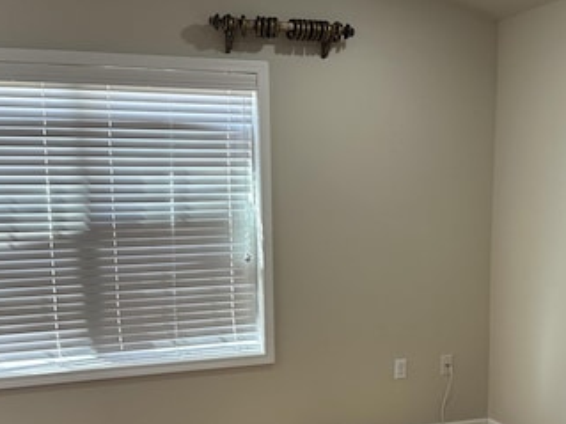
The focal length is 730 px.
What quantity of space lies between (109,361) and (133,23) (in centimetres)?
159

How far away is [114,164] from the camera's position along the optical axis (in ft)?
11.6

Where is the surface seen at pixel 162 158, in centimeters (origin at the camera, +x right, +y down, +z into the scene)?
(-58, -25, 361)

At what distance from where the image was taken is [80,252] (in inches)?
137

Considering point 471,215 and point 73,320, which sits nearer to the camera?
point 73,320

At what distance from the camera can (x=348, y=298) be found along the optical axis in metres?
3.86

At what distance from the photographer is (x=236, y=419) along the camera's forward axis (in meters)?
3.70

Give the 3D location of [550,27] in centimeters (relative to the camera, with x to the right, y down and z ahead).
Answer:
(133, -91, 369)

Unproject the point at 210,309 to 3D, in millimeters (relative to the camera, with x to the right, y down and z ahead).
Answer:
(-367, 498, 3688)

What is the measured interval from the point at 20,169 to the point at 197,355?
1.21 meters

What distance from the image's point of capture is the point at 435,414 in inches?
160

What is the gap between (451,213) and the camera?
4.06 m

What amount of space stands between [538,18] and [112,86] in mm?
2142

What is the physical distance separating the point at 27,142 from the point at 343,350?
1.87 m

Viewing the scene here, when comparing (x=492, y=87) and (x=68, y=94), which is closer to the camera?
(x=68, y=94)

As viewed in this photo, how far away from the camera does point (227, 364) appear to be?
3662mm

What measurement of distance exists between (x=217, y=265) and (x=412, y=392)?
1337 millimetres

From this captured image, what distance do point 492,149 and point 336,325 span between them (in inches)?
52.8

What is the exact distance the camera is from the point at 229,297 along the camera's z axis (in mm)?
3722

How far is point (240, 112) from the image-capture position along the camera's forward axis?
3720 mm

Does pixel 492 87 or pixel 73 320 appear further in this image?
pixel 492 87
